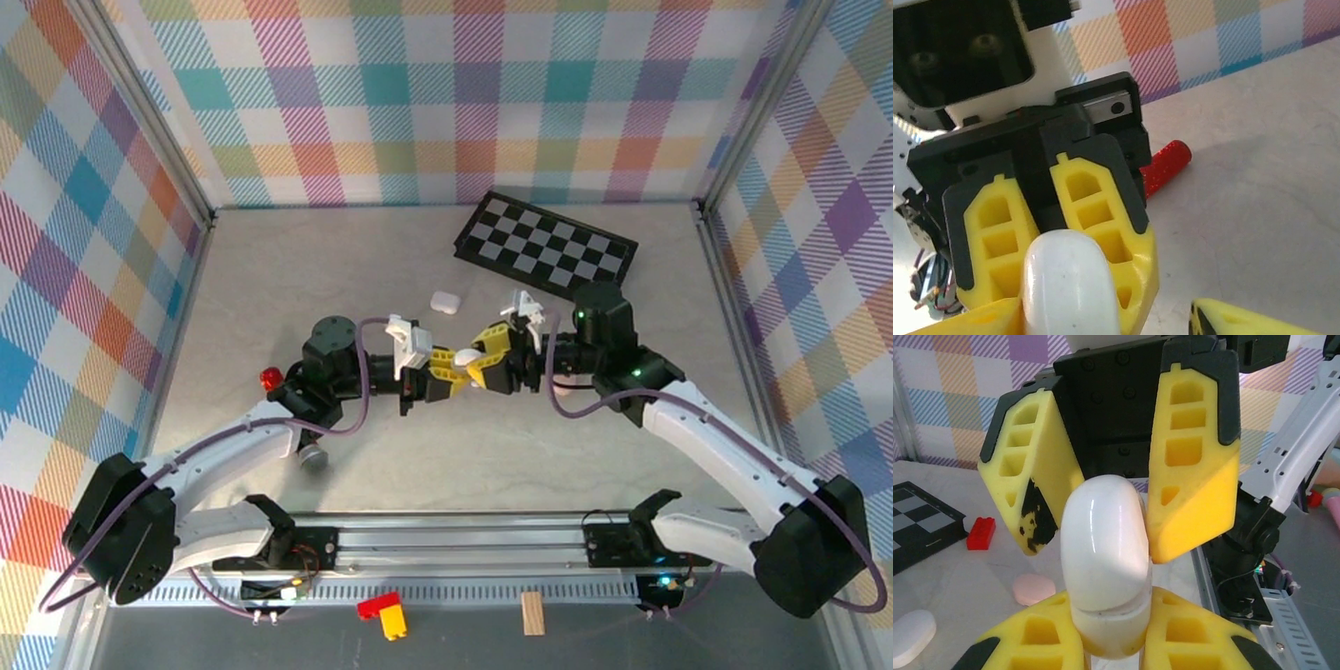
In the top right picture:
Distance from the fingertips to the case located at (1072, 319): 2.1 centimeters.
